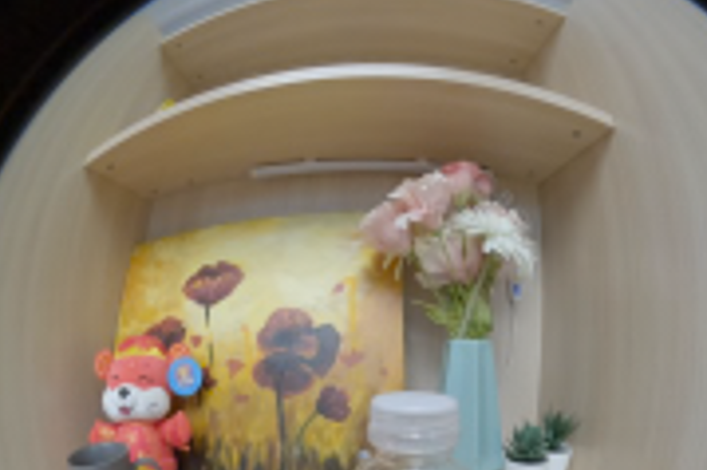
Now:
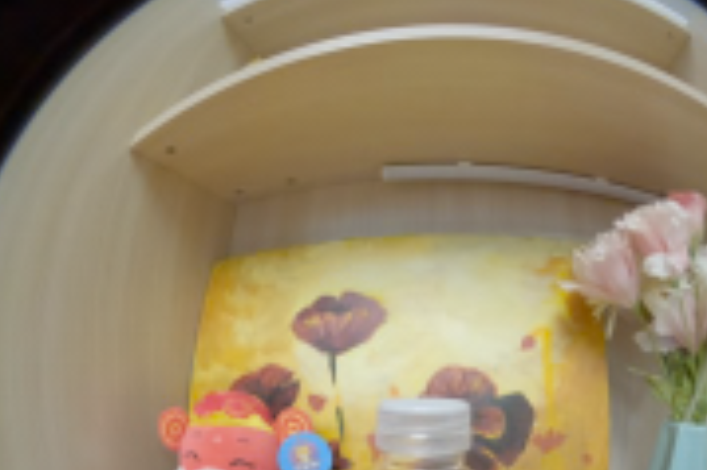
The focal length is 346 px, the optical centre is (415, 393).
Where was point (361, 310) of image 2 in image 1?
[228, 273]
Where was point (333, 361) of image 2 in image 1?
[208, 311]
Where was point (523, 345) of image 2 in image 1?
[334, 290]
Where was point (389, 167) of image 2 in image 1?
[256, 169]
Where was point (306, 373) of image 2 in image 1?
[190, 321]
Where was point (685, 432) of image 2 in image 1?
[458, 346]
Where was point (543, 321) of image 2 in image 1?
[351, 272]
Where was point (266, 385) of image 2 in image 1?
[165, 332]
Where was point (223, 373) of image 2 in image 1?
[137, 327]
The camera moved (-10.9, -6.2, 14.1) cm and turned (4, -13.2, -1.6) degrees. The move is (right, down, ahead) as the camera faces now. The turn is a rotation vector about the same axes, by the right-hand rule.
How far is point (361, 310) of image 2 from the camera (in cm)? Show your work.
In image 1: (228, 273)
Lens distortion: too large to triangulate
Depth ≈ 36.3 cm
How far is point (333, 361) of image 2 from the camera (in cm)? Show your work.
In image 1: (208, 311)
Lens distortion: too large to triangulate
Depth ≈ 36.0 cm
